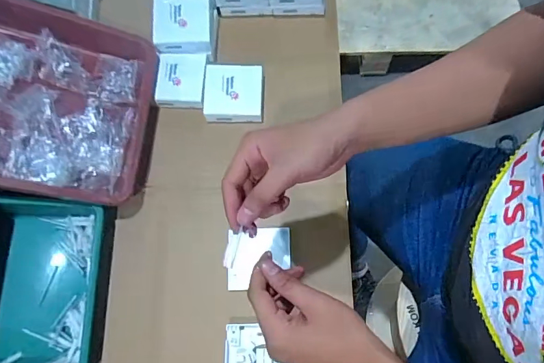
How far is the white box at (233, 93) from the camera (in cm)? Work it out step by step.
Endpoints: (203, 93), (264, 93)
True size ≈ 9.2 cm
Apparent size = 264 − 203 = 61 px
Focal length ≈ 400 px
Distance = focal length × true size ÷ apparent size = 400 × 9.2 ÷ 61 = 60.3 cm
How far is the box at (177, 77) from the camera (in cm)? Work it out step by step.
Endpoints: (180, 53), (180, 108)
True size ≈ 8.4 cm
Apparent size = 108 − 53 = 55 px
Distance = focal length × true size ÷ apparent size = 400 × 8.4 ÷ 55 = 61.1 cm
